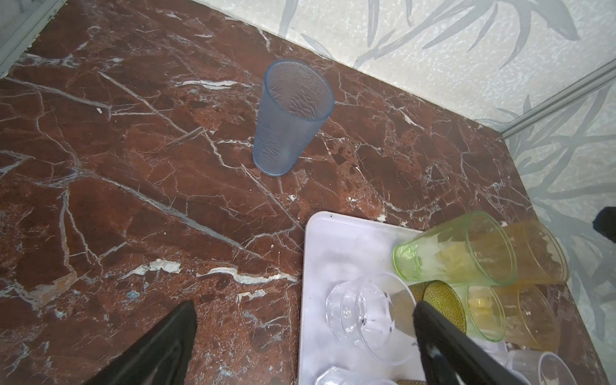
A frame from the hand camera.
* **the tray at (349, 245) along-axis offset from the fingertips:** 8.3 inches
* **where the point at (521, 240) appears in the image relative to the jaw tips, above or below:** above
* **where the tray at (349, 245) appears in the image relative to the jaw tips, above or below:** above
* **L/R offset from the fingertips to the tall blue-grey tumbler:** 0.5 inches left
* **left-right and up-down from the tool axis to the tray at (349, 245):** 2.8 inches right, 5.6 inches down
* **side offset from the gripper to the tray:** 2.8 inches right
